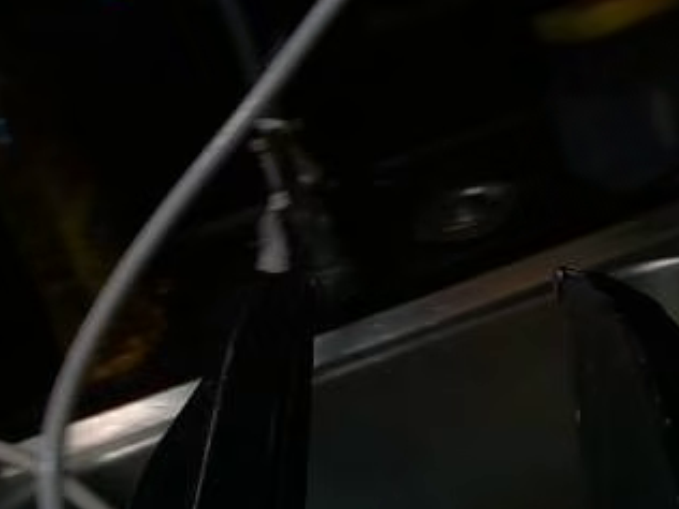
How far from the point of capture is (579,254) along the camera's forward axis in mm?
534

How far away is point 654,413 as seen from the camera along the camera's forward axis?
78 mm

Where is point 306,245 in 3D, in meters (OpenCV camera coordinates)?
(-0.021, -0.007, 0.566)

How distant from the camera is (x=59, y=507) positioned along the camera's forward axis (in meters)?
0.40

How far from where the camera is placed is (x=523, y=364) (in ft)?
1.76

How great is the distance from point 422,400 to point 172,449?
1.567 feet

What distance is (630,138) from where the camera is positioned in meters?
0.55

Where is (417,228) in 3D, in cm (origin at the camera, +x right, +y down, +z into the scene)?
(5.4, -1.9, 59.2)

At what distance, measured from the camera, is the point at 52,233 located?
0.54 m

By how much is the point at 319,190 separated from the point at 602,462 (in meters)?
0.46

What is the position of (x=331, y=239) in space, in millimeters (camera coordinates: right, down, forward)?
(-4, -11, 571)

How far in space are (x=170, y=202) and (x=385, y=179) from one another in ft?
0.68

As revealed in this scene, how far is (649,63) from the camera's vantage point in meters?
0.53

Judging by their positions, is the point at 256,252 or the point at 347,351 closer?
the point at 347,351

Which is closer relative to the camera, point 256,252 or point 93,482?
point 93,482

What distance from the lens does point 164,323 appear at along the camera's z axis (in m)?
0.61

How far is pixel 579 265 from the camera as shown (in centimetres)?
52.9

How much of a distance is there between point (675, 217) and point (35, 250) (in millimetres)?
399

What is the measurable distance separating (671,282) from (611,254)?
0.04 m

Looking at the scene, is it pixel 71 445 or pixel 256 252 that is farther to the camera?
pixel 256 252

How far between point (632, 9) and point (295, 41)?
0.720 feet
